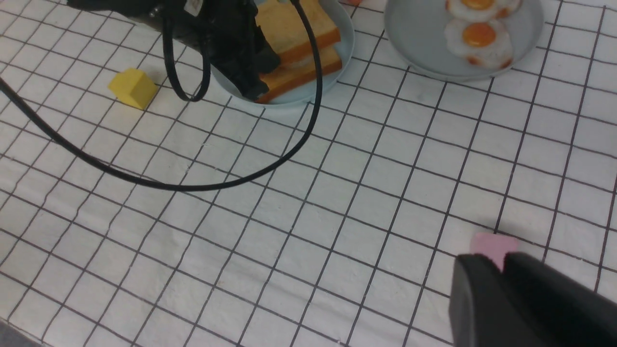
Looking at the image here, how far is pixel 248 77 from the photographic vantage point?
0.461 meters

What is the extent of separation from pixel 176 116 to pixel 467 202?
0.362 meters

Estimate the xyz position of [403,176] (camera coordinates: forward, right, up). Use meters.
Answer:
(0.474, 0.093, 0.005)

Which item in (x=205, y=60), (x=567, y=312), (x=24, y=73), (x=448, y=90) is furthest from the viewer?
(x=24, y=73)

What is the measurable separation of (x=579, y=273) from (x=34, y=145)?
0.639m

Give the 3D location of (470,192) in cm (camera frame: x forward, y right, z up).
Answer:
(45.6, 15.9, -1.1)

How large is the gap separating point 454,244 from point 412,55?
23.9 cm

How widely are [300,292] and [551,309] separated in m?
0.365

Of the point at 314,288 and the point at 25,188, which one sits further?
the point at 25,188

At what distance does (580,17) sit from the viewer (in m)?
0.532

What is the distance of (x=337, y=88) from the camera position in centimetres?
53.5

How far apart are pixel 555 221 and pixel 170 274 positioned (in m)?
0.394

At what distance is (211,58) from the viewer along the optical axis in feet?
1.410

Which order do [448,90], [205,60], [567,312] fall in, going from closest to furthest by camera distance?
[567,312]
[205,60]
[448,90]

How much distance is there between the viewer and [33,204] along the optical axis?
0.525 meters

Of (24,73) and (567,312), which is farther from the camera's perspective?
(24,73)

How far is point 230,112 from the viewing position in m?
0.542

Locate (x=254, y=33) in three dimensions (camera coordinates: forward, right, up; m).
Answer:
(0.445, -0.064, 0.150)

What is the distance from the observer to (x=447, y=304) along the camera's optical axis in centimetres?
41.2

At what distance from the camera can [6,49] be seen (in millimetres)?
661

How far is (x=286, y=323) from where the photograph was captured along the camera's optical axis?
1.396 feet

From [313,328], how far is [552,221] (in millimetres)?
255

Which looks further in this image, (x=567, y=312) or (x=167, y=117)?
(x=167, y=117)
